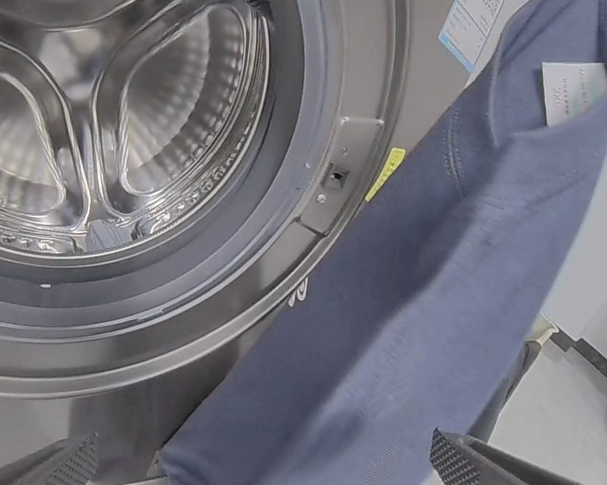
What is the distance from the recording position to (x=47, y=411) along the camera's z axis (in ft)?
0.822

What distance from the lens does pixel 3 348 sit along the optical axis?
0.208m

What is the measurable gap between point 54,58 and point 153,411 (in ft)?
1.369

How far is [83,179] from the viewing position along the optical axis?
0.437 meters

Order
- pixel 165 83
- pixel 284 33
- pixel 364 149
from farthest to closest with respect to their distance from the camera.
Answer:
pixel 165 83 > pixel 364 149 > pixel 284 33

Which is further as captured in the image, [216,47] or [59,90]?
[216,47]

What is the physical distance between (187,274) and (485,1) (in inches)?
13.50

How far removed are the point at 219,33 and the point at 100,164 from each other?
0.250 m

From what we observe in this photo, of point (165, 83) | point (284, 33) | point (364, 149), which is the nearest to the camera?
point (284, 33)

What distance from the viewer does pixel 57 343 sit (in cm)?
23.2

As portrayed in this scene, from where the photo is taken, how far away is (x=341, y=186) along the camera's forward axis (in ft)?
0.983

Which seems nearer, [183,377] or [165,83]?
[183,377]

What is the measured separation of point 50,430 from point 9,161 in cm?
34.3

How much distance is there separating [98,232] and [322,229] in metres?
0.334

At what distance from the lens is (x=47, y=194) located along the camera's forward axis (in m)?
0.424

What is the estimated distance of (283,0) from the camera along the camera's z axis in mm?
203

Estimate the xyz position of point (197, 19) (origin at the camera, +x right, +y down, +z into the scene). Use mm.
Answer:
(-134, -302, 426)

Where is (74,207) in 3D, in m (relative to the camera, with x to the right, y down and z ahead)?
(-0.325, -0.054, 0.452)

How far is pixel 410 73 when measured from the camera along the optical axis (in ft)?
0.879

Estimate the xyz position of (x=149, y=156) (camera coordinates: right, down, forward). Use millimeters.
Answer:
(-226, -131, 498)

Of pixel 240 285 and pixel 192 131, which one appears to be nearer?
pixel 240 285

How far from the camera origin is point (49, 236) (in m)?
0.433

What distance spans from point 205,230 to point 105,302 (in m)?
0.101
